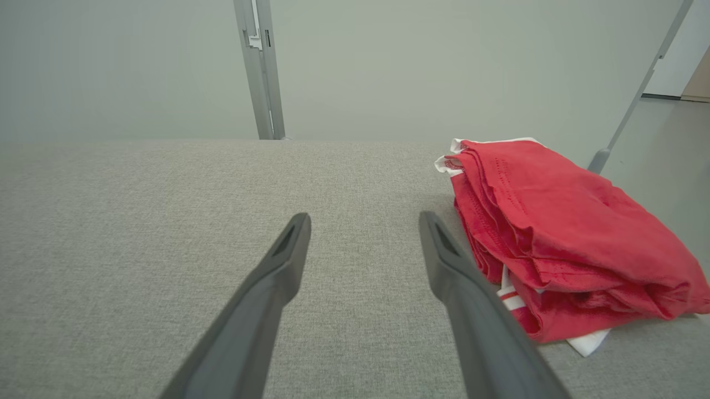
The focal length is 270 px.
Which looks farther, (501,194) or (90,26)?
(90,26)

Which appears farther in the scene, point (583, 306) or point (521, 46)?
point (521, 46)

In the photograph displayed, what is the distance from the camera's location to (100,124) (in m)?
0.729

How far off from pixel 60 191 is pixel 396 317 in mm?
398

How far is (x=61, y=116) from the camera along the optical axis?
714mm

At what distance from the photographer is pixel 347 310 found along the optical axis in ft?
0.638

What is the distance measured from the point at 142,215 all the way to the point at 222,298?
0.144 m

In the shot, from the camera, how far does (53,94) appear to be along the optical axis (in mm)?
681

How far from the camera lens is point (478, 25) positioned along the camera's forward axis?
2.000ft

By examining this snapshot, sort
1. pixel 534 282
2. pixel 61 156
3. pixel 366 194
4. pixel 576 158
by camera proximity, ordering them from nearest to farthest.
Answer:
pixel 534 282 → pixel 366 194 → pixel 61 156 → pixel 576 158

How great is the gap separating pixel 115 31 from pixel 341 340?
2.759ft

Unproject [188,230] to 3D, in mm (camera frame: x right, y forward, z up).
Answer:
(-153, 250, -29)

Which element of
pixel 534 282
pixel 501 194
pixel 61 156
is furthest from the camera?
pixel 61 156

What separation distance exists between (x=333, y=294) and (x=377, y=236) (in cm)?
7.1

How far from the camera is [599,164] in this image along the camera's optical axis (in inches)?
31.24

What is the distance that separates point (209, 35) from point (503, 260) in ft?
2.415

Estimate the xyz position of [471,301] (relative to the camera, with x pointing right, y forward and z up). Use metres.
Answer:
(0.030, 0.071, -0.027)

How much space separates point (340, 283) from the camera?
0.211 meters

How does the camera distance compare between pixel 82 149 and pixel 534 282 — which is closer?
pixel 534 282

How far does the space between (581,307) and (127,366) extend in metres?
0.297

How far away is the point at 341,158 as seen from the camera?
1.259ft

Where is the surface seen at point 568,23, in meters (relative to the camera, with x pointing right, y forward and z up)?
(0.483, 0.601, 0.400)

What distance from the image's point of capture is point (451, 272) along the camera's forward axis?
0.080 metres
